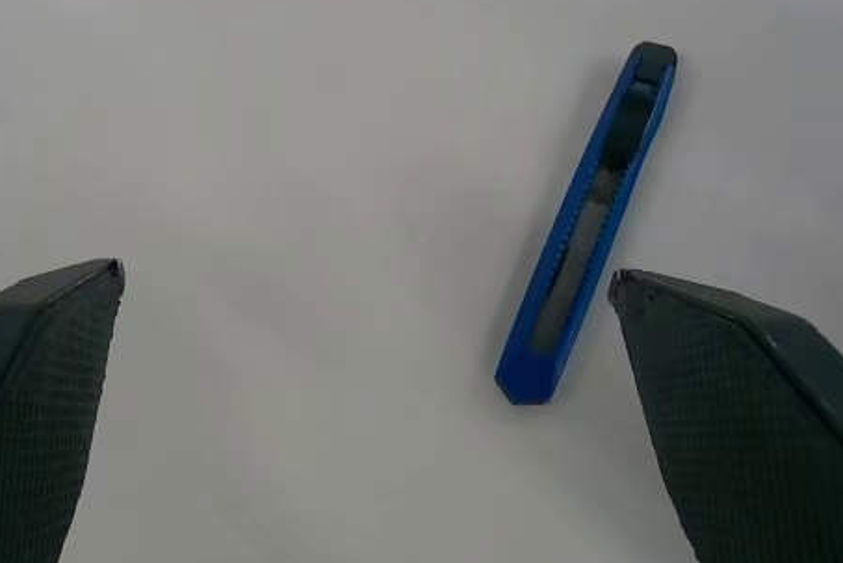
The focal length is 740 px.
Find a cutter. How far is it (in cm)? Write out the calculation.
Location: (589, 227)
Edges: (558, 212), (615, 235)
Span in pixels = sqrt((615 - 558)^2 + (235 - 212)^2) = 61 px
Physical span ≈ 1.6 cm
Distance = focal length * physical span / span in pixels = 740 * 1.6 / 61 = 19.4 cm
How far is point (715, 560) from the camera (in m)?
0.076
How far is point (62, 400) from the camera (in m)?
0.080
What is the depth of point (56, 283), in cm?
8.8
